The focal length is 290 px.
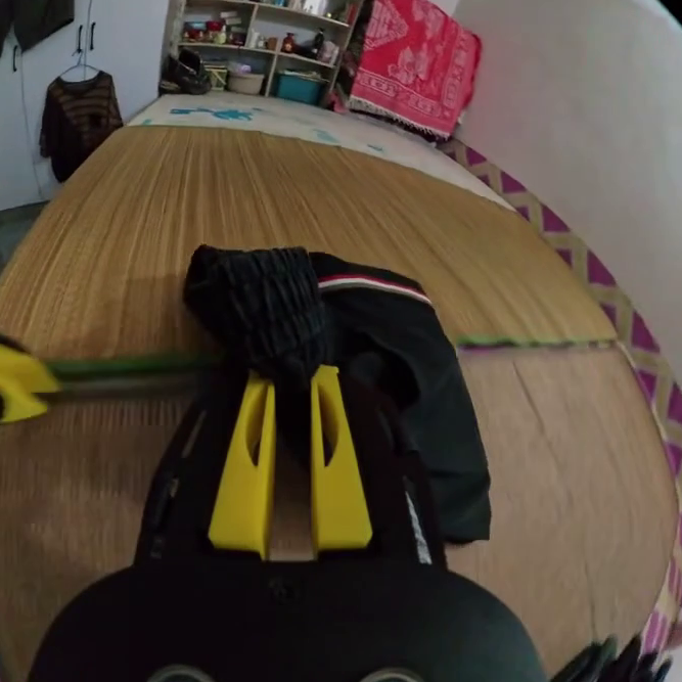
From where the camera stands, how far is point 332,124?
1330mm

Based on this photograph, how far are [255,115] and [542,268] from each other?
1.36m

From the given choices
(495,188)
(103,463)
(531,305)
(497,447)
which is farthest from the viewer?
(495,188)

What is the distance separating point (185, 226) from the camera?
1.316ft

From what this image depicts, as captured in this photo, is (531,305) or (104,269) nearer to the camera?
(104,269)

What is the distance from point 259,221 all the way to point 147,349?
1.026 ft

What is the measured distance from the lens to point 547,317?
70.7 centimetres

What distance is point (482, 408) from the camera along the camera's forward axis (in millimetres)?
391

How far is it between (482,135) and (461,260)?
1.88 meters

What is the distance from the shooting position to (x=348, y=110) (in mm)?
1738

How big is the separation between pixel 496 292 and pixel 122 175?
0.88 meters

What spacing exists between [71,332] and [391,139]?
187.1cm

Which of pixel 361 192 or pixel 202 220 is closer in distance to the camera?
pixel 202 220

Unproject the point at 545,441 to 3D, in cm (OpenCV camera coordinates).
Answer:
(35.2, 15.6, 41.0)

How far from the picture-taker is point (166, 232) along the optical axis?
37.6cm

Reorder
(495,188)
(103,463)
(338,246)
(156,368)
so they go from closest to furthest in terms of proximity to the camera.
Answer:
(103,463) → (156,368) → (338,246) → (495,188)

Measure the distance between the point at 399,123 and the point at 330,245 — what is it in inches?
80.36

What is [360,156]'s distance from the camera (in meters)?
0.98

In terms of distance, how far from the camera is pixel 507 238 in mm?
1010

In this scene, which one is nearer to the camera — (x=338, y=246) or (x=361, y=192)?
(x=338, y=246)

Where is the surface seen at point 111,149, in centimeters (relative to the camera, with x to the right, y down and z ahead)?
(-57.9, -53.7, 52.0)

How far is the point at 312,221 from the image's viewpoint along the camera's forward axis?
0.53 m

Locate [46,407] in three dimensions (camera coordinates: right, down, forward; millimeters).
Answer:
(-275, 57, 174)
